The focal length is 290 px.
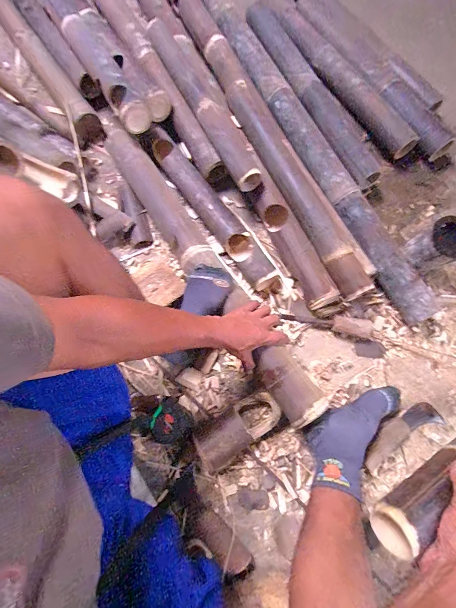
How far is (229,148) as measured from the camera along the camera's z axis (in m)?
0.737

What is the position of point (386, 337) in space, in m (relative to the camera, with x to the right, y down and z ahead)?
(0.370, 0.078, 0.682)

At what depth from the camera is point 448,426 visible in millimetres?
630

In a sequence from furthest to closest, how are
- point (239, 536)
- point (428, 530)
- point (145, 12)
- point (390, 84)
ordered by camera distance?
point (145, 12) > point (390, 84) > point (239, 536) > point (428, 530)

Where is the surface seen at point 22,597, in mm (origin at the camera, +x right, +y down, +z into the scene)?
(-140, 200, 199)

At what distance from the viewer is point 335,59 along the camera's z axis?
83.6cm

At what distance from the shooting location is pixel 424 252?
63.4 centimetres

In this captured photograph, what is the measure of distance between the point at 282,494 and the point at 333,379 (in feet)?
0.856

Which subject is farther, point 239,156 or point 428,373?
point 239,156

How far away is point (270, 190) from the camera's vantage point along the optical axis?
28.19 inches

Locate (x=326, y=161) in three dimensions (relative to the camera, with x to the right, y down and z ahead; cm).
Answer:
(24.7, -35.9, 73.5)

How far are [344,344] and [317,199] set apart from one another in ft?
1.120

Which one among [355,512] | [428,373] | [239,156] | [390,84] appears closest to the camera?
[355,512]

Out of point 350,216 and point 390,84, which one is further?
point 390,84

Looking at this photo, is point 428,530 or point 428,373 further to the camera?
point 428,373

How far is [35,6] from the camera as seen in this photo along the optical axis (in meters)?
1.120

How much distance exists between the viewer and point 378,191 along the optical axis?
2.634ft

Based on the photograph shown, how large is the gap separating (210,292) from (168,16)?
1066mm

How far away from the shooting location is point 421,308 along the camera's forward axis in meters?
0.632

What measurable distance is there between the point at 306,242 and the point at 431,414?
0.470m

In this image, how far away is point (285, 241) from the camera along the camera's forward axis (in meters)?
0.720

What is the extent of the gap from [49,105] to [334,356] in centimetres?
110.1

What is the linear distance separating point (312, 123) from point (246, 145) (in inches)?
7.36
